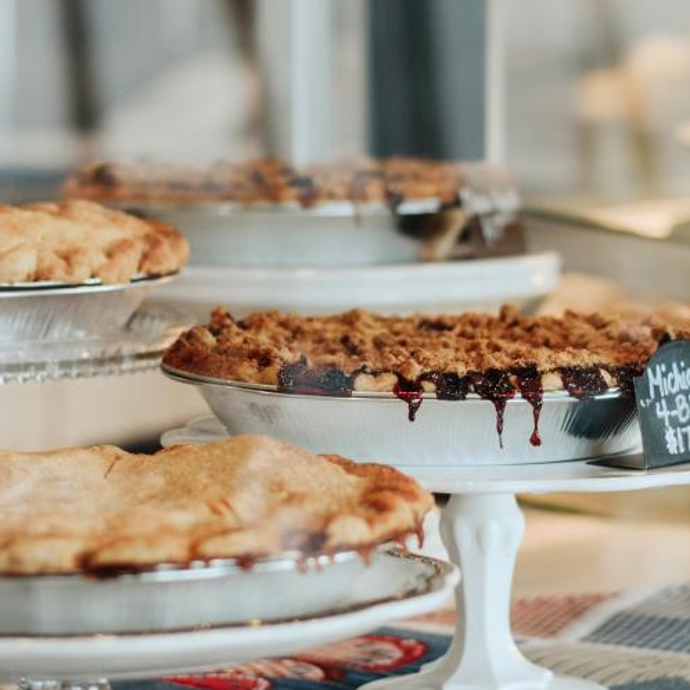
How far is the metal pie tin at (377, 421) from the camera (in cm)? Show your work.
Edge pixels: (217, 421), (640, 433)
Physical size ≈ 17.7 cm
Size in the image = √((640 - 217)² + (433 - 421)²) = 423 px
Focal length ≈ 4030 px
Distance = focal length · physical size / size in the image = 4030 · 17.7 / 423 = 168.6 cm
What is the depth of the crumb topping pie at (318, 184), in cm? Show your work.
Edge pixels: (64, 187), (516, 187)
Physical size ≈ 23.8 cm
Size in the image = 516 - 64 = 452 px
Distance = focal length · physical size / size in the image = 4030 · 23.8 / 452 = 212.2 cm
